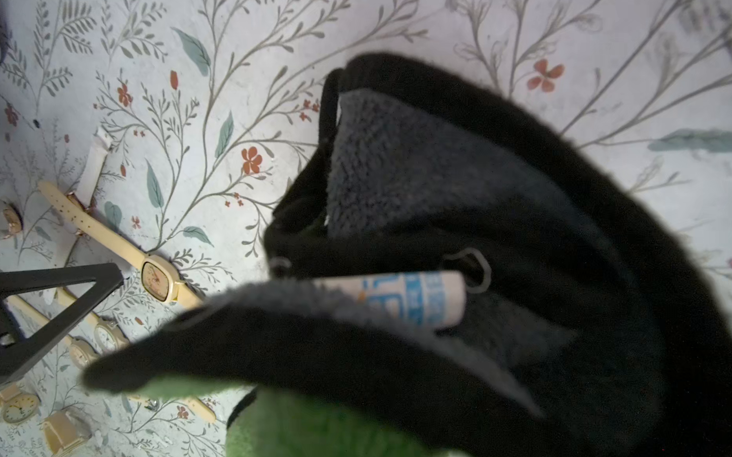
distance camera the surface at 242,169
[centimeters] 16.3 cm or so.
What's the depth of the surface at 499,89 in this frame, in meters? About 0.114 m.
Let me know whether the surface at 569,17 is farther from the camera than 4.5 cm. yes
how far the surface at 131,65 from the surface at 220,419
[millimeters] Straight line: 274 mm.
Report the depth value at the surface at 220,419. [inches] Approximately 9.5 in.
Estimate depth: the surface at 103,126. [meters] Looks like 0.188 m.
